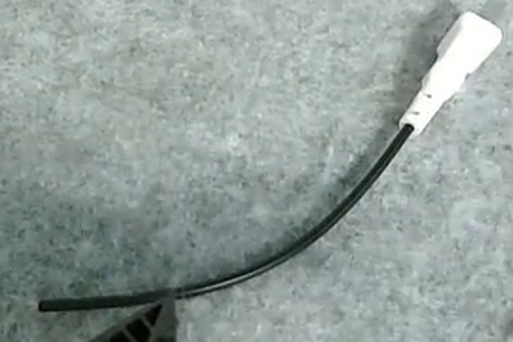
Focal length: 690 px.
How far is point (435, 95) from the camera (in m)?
0.212
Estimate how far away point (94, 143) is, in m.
0.213
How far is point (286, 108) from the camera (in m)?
0.221
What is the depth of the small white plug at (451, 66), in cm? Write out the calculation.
Physical size: about 4.0 cm
Opposite edges: (408, 125), (488, 18)
Apparent size = sqrt((488 - 408)^2 + (125 - 18)^2) = 134 px
Distance = focal length * physical size / apparent size = 690 * 4.0 / 134 = 20.6 cm
